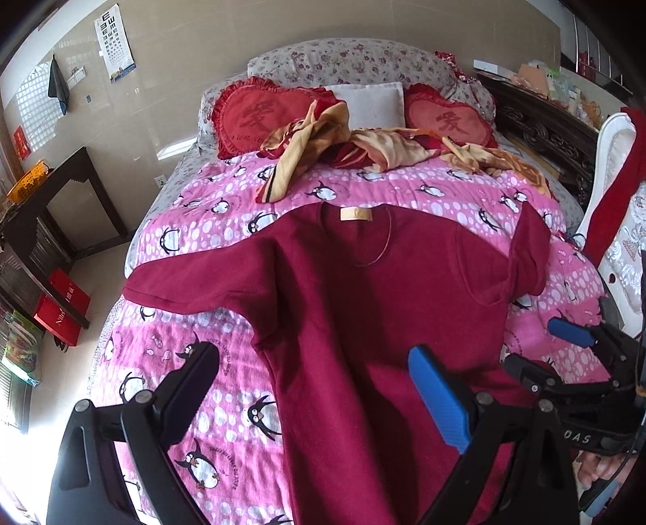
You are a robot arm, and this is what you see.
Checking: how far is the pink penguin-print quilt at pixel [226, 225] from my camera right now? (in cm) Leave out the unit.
38.7
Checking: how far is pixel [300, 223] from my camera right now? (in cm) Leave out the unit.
34.2
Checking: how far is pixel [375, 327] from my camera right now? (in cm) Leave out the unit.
28.2
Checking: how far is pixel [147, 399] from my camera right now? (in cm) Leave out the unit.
6.5
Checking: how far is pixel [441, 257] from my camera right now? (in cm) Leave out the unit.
31.9
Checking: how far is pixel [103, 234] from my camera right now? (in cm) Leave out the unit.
140.4
